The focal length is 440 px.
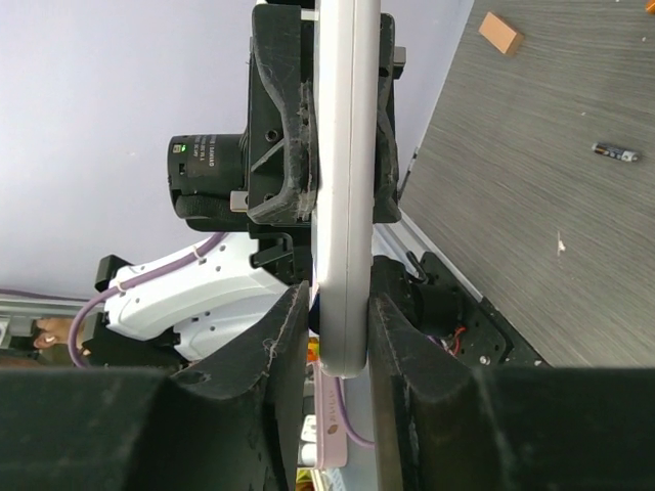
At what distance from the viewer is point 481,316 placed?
490mm

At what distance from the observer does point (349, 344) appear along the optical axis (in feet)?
0.46

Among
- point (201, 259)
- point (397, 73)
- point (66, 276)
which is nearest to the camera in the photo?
point (397, 73)

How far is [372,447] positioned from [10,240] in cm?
63.5

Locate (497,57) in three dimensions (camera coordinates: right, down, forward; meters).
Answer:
(0.210, -0.231, 0.532)

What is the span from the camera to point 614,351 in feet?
1.15

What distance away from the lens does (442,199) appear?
607 mm

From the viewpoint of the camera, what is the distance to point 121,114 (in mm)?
623

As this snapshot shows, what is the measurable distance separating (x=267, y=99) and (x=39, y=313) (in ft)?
2.31

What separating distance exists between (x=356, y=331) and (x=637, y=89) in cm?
37.0

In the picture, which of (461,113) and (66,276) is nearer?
(461,113)

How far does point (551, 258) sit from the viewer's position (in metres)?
0.42

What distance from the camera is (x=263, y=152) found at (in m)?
0.20

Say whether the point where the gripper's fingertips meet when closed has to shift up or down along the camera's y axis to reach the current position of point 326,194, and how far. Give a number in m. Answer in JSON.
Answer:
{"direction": "up", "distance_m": 0.033}

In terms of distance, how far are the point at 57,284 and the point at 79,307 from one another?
49 mm

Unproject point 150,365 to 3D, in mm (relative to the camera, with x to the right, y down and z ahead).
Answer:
(-180, 123, 458)

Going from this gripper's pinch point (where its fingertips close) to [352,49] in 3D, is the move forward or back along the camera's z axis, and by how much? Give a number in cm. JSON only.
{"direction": "back", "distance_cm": 2.2}

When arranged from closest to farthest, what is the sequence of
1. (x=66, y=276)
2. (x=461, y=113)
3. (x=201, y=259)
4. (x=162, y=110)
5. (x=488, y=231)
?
1. (x=201, y=259)
2. (x=488, y=231)
3. (x=461, y=113)
4. (x=162, y=110)
5. (x=66, y=276)

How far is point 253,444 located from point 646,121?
0.42m

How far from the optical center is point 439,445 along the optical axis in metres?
0.05

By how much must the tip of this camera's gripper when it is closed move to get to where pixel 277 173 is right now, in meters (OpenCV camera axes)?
(-0.026, -0.049, 0.049)

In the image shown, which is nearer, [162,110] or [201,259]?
[201,259]

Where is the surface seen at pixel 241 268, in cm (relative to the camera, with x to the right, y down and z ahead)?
(-6.9, 1.8, 36.1)

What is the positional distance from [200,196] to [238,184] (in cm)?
2.7

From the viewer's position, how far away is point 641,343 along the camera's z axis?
13.02 inches

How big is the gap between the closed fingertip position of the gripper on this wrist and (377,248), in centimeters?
63.0

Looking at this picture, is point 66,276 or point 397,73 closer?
point 397,73
